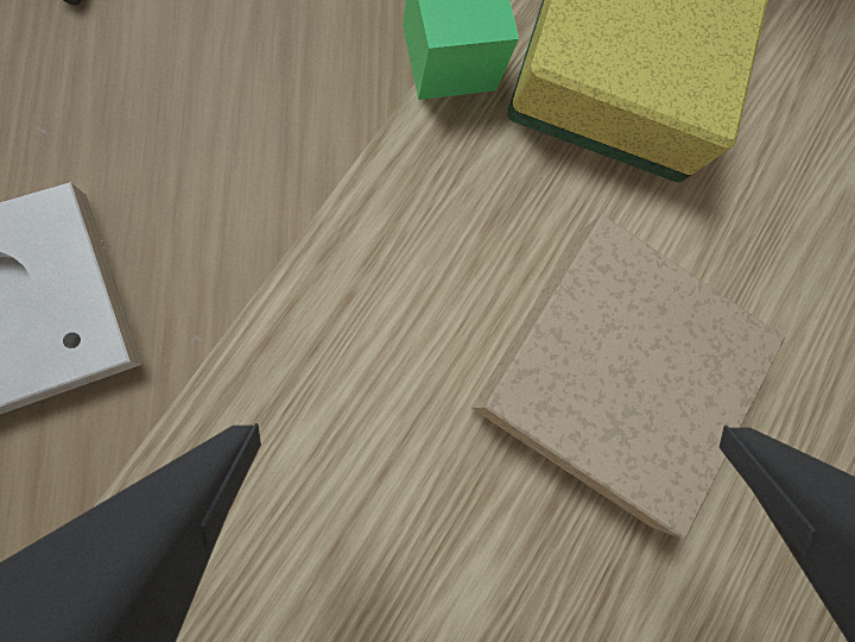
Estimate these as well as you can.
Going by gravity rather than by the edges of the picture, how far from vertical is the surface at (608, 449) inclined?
90 deg
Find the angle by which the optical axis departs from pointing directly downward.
12 deg
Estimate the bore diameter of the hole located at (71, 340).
0.5 cm
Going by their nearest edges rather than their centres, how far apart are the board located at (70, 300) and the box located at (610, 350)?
10.5 cm
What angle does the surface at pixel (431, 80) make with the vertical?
0 deg
